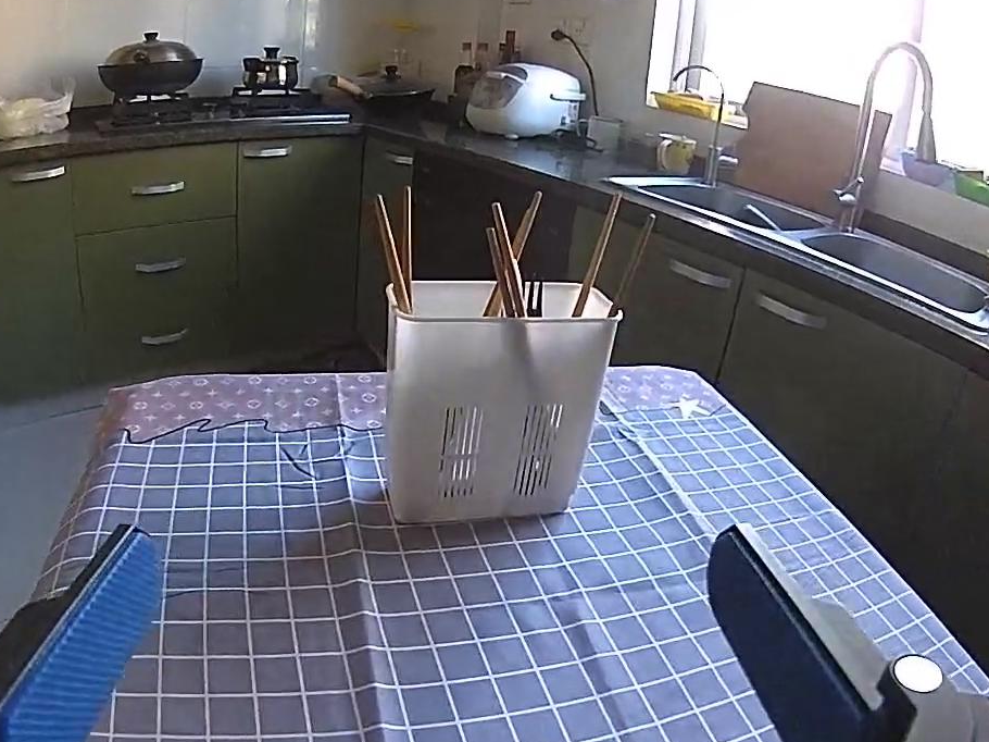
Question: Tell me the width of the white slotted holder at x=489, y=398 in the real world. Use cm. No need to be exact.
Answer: 14 cm.

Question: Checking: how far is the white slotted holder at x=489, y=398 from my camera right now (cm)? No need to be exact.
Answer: 41 cm.

